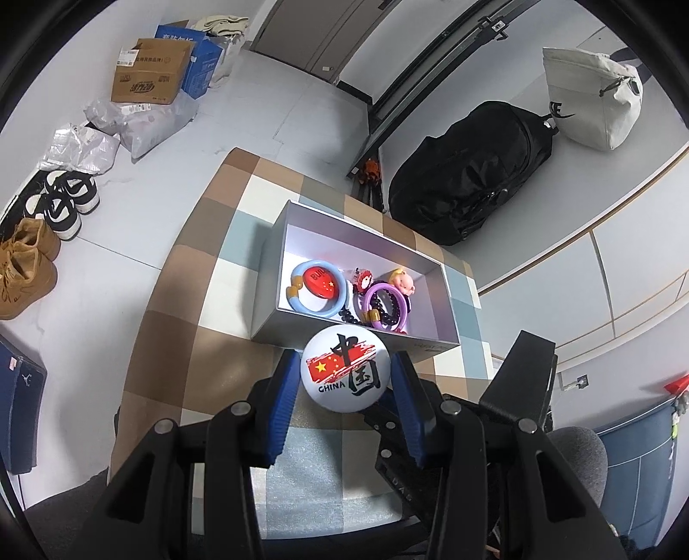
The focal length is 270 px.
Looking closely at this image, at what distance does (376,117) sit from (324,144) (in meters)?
0.852

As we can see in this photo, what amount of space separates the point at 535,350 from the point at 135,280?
0.735 metres

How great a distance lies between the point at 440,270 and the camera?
10.97 inches

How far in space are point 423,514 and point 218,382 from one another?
6.34 inches

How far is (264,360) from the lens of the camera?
193mm

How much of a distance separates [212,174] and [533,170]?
931mm

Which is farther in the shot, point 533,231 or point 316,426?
point 533,231

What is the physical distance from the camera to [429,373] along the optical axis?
0.284 m

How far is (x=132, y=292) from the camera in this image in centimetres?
48.8

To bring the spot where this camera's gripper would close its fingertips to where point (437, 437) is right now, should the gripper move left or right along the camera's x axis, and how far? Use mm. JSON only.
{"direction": "right", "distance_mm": 28}

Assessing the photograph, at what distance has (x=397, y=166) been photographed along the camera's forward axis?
1078 millimetres

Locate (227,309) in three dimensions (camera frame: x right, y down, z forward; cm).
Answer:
(-9.1, 1.2, 19.4)

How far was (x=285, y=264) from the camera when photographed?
243 mm

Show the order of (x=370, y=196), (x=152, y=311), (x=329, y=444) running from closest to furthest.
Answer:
1. (x=152, y=311)
2. (x=329, y=444)
3. (x=370, y=196)

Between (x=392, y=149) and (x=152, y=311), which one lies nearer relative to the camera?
(x=152, y=311)

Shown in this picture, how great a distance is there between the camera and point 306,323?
168 mm

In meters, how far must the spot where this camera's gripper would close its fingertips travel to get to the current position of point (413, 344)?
0.104

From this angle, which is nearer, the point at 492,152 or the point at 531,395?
the point at 531,395

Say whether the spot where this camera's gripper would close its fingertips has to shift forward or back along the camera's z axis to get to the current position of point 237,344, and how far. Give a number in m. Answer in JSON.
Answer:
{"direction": "forward", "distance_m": 0.056}

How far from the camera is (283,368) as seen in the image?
0.101m

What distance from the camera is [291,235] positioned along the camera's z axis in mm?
230

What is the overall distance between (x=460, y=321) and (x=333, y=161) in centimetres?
106.5

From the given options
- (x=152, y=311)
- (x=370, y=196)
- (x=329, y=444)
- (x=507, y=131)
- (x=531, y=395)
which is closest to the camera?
(x=531, y=395)

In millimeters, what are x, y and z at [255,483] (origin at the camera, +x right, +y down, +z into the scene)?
(-62, 132, 143)

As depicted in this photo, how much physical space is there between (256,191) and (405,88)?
1.889 metres

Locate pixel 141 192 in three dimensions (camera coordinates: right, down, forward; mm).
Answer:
(-604, -302, 580)

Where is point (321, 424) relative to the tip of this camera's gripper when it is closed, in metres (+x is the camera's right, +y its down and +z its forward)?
(-0.018, 0.069, 0.062)
